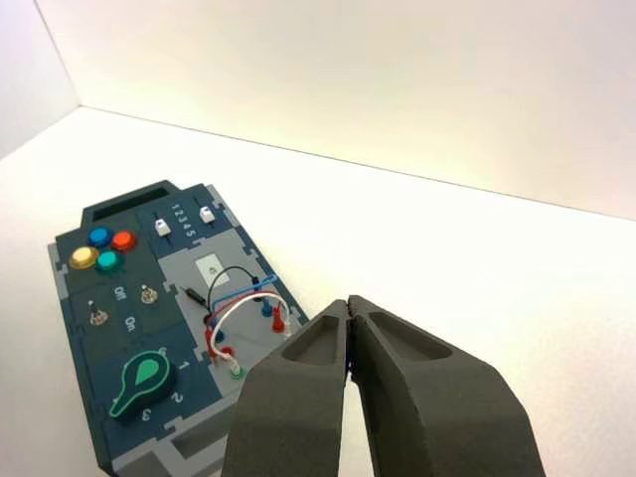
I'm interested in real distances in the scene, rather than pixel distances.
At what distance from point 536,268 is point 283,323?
0.382 m

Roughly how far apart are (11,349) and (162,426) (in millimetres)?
286

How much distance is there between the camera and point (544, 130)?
616 mm

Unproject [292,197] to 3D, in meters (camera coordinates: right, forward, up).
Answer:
(-0.042, 0.705, 0.069)

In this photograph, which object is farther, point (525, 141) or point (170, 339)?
point (525, 141)

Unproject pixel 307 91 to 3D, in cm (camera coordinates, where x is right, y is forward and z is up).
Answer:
(-1.7, 70.4, 24.5)

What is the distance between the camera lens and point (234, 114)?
31.08 inches

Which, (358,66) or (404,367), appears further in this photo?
(358,66)

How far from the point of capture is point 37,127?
84.5cm

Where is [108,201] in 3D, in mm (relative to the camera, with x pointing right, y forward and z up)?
(-287, 583, 51)

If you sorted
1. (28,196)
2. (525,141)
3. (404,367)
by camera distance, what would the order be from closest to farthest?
1. (404,367)
2. (525,141)
3. (28,196)

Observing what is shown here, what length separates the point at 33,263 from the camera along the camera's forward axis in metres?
0.614

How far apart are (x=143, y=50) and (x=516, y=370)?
780 millimetres

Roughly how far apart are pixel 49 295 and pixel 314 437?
24.52 inches

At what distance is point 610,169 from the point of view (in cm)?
62.0

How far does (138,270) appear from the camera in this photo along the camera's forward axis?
48.8 cm

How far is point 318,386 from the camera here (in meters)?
0.078

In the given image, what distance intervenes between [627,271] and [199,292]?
1.904ft

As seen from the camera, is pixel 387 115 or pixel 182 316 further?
pixel 387 115

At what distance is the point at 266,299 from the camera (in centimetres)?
45.0

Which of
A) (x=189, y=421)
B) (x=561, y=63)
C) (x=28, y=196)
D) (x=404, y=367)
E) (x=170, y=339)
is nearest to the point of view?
(x=404, y=367)

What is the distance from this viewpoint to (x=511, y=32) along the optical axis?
0.542 m

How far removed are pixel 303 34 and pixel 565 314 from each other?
0.542m
